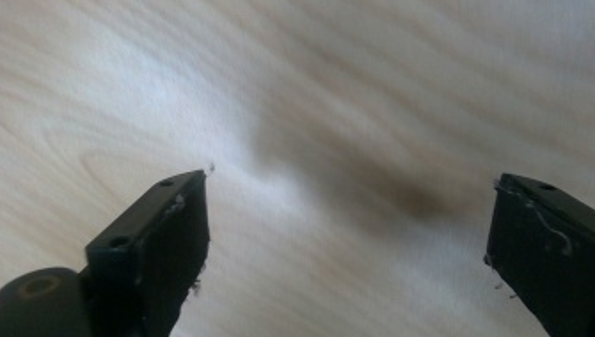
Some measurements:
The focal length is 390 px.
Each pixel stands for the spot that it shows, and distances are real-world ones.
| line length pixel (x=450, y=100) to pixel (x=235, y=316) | 110 mm. |
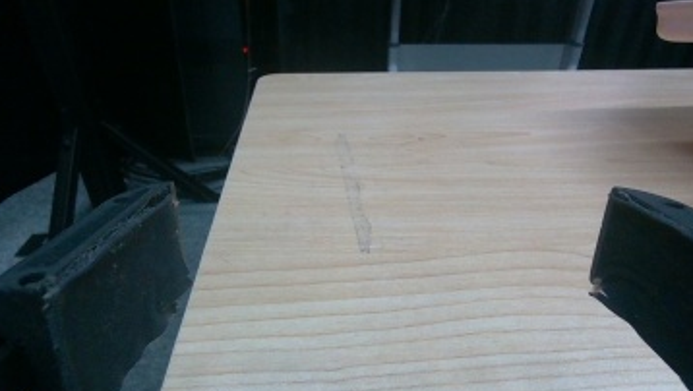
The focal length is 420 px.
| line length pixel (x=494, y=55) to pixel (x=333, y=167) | 1240 mm. |
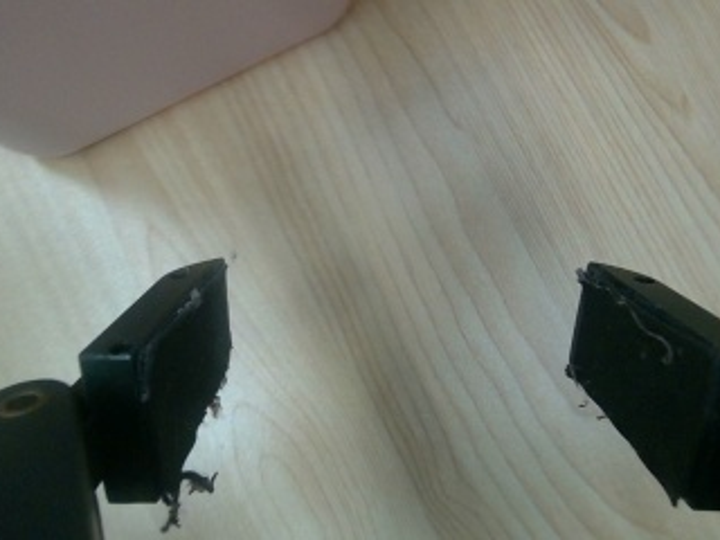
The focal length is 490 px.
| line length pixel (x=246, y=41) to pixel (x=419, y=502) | 185 mm. |
